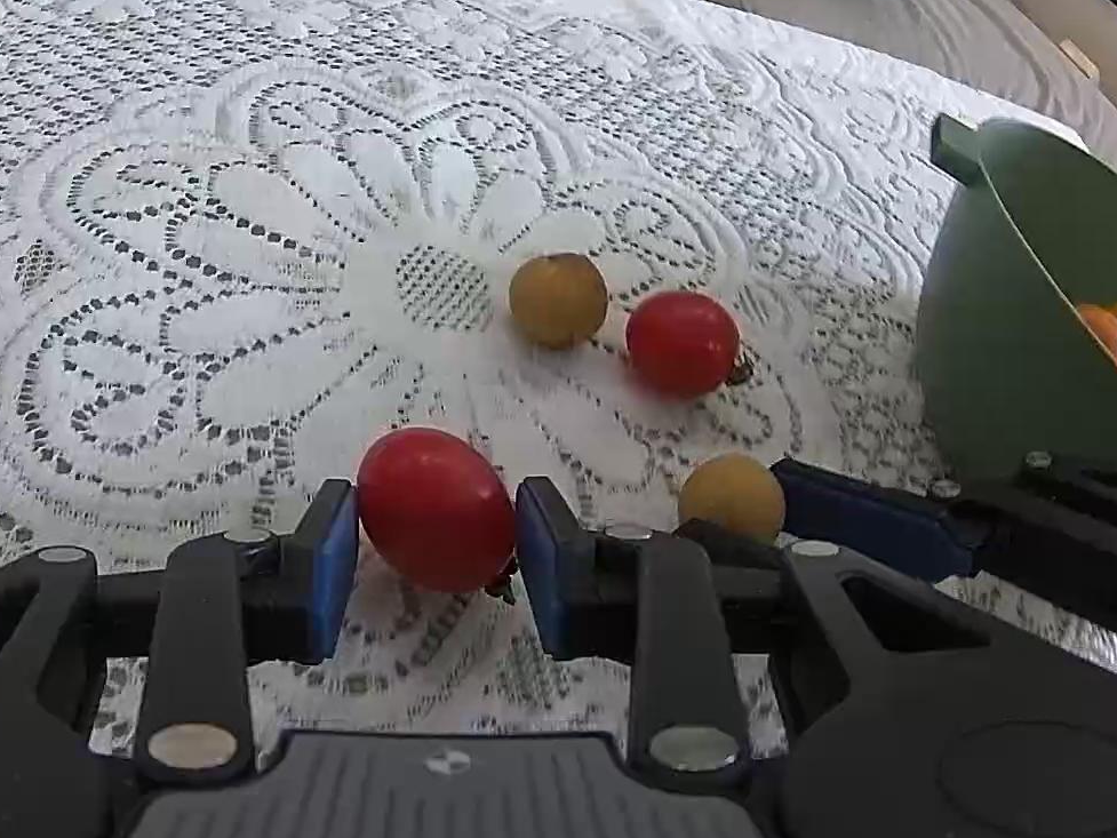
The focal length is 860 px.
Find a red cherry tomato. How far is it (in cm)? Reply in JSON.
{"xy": [438, 515], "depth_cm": 14.2}
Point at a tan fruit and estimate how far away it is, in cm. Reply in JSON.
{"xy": [558, 293], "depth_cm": 22.4}
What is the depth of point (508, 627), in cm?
17.2
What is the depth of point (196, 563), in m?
0.095
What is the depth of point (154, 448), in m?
0.181
